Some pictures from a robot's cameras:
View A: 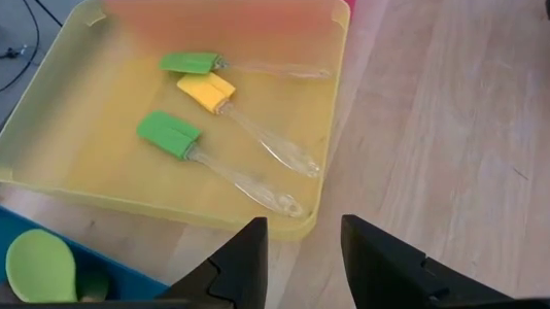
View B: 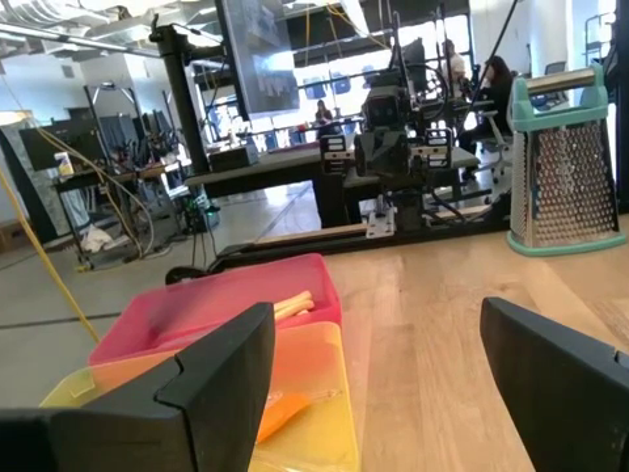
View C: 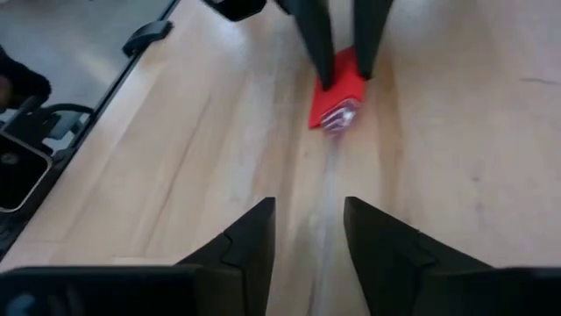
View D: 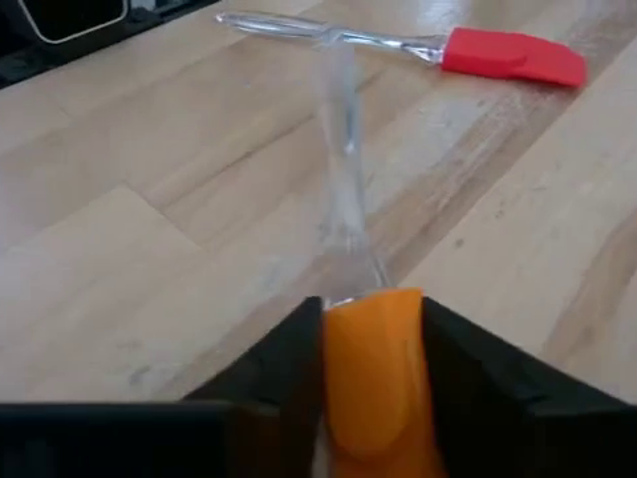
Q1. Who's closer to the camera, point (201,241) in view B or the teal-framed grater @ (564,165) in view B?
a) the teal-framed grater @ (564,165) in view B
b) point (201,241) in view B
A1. a

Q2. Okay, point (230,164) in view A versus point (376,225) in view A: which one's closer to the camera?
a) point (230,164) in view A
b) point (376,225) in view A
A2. b

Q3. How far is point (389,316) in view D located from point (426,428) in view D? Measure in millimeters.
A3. 24 mm

